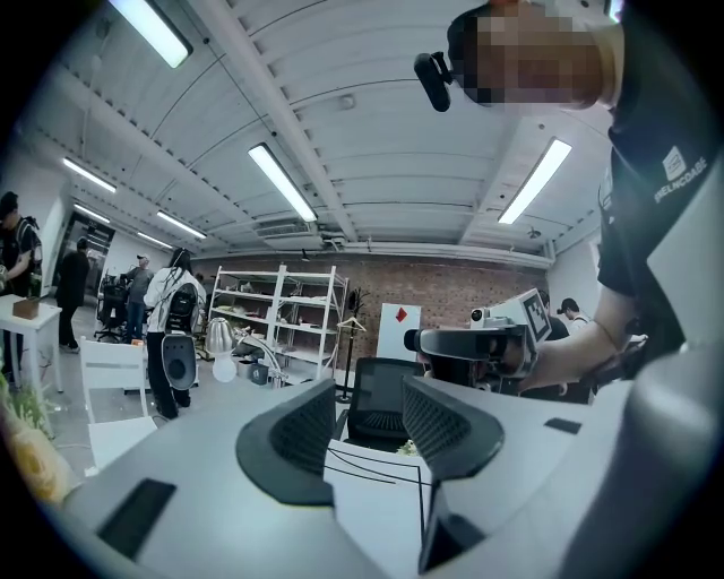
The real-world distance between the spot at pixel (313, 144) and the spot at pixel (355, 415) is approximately 2.4 m.
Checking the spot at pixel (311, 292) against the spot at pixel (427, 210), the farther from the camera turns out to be the spot at pixel (311, 292).
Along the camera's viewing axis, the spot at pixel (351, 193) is 2.2 m out.
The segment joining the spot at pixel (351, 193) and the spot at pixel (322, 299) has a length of 1.6 m.
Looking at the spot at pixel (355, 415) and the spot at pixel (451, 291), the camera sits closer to the spot at pixel (355, 415).
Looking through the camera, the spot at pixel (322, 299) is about 2.5 m away.
